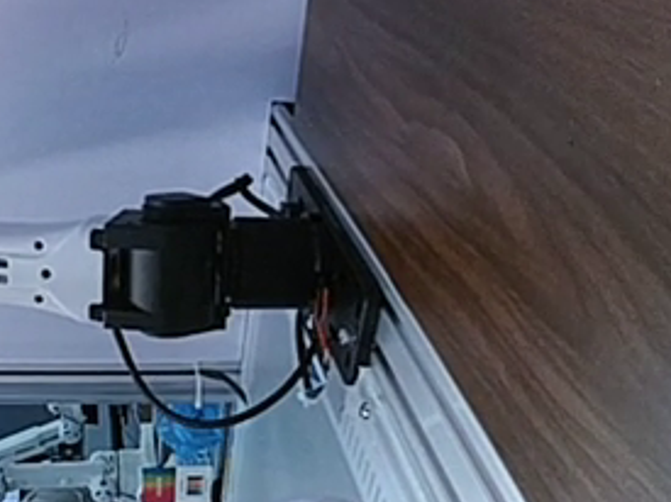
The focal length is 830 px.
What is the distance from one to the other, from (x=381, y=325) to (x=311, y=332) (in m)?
0.129

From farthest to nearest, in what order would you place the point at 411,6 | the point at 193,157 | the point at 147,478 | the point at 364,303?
the point at 147,478 → the point at 193,157 → the point at 364,303 → the point at 411,6

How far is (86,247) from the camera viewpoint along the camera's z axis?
0.490m

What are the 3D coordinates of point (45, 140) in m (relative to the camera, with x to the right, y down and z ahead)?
(-0.248, -0.097, 0.677)

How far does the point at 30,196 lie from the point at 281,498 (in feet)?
1.134

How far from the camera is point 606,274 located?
27.3cm

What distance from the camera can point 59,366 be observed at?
79.7cm

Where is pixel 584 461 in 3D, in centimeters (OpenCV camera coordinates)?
(8.9, 7.3, 27.8)

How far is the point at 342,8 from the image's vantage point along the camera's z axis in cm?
54.9

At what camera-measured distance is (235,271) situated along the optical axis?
528 mm

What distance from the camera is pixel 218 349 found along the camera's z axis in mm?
830

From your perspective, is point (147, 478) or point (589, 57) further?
point (147, 478)

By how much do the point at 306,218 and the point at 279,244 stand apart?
3.2 cm

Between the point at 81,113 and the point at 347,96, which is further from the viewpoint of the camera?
the point at 81,113

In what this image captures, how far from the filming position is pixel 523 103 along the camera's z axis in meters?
0.326

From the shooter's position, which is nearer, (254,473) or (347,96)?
(347,96)

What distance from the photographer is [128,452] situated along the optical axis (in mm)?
1411

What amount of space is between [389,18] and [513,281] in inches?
7.93

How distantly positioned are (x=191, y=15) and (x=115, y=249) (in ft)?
0.829

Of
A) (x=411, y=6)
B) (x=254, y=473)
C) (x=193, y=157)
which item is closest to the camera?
(x=411, y=6)

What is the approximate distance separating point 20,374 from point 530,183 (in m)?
0.629

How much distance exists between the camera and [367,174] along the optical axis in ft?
1.663

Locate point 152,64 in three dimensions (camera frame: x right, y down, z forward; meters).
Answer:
(-0.150, -0.157, 0.667)
